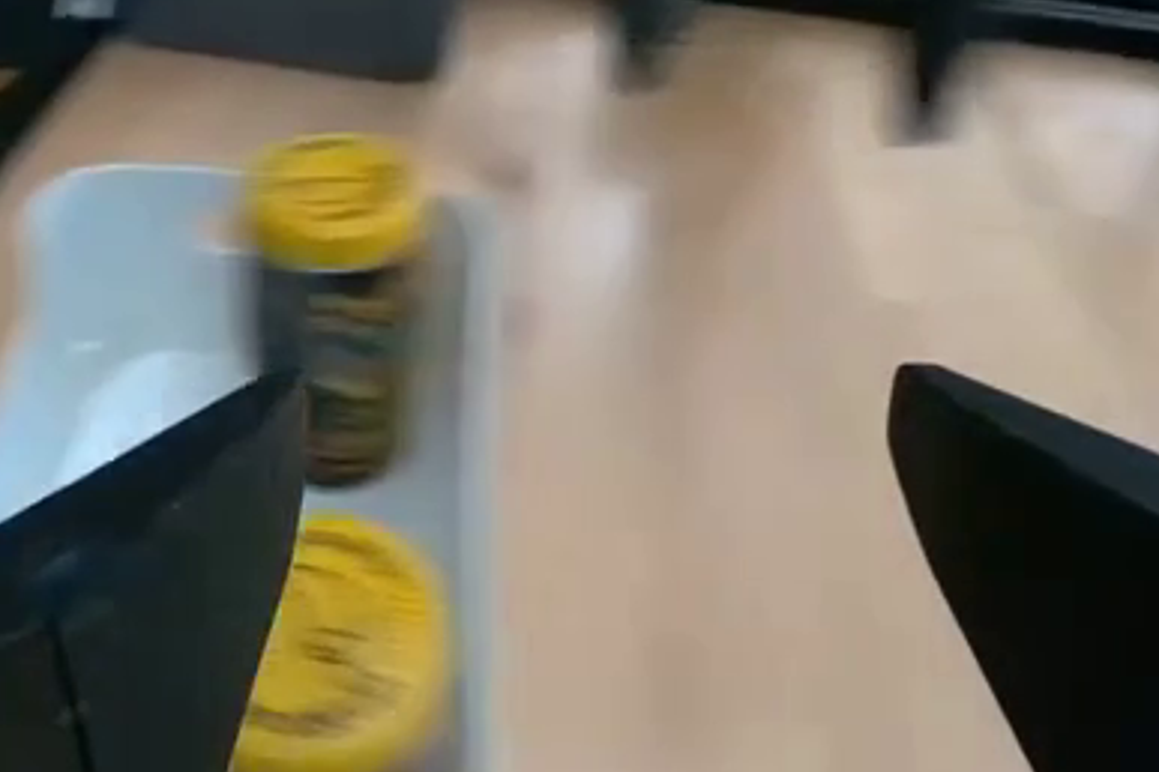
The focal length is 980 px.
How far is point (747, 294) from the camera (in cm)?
40.4
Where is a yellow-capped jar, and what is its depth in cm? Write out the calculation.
Position in the image: (333, 201)
Edge pixels: (259, 309), (411, 309)
Size in pixels = 411 - 259 = 152 px
Actual size: about 4.2 cm
Distance from the camera = focal length * actual size / size in pixels = 980 * 4.2 / 152 = 27.1 cm
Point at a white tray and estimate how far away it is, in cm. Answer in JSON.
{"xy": [127, 351], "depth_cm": 34.5}
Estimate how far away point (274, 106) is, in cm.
47.6
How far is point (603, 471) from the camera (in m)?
0.33
